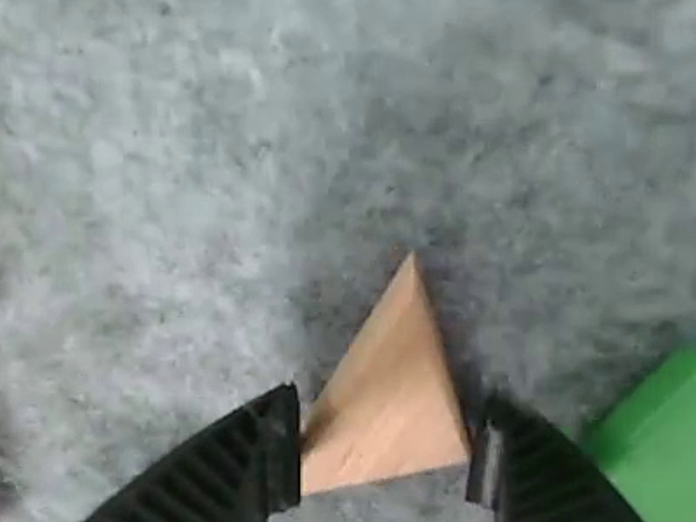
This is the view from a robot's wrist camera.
Work out how far the plain wooden triangle at column 387, row 382 is from the camera's viewpoint. Use cm. -> ~11 centimeters
Length of the straight line joining the surface at column 47, row 94 and the plain wooden triangle at column 387, row 382 in cm? -> ~6 centimeters
Camera-to-surface at column 47, row 94 range in cm? -> ~10 centimeters
Straight-line distance, the surface at column 302, row 476 to the surface at column 691, row 482 in cm? -> ~6 centimeters
How far off is the surface at column 545, row 439 from the surface at column 181, row 70 in cm? -> ~7 centimeters
